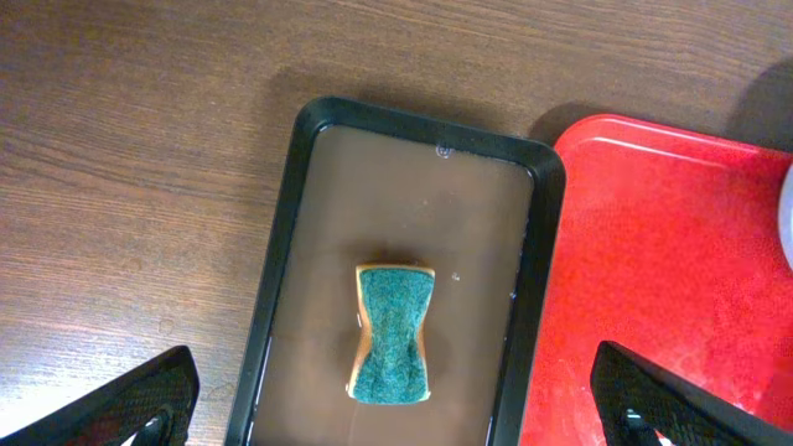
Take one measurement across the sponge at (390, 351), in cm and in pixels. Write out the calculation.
Actual span ≈ 9.2 cm
Edges: (388, 405), (394, 265)
Span in the image = sqrt((394 - 388)^2 + (405 - 265)^2) = 140 px
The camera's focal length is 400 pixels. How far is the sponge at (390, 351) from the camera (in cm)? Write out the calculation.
Distance = focal length * actual span / span in the image = 400 * 9.2 / 140 = 26.3 cm
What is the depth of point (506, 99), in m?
0.32
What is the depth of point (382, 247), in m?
0.30
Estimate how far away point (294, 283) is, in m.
0.29
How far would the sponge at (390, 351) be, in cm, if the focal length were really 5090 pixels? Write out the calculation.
Distance = focal length * actual span / span in the image = 5090 * 9.2 / 140 = 334.5 cm
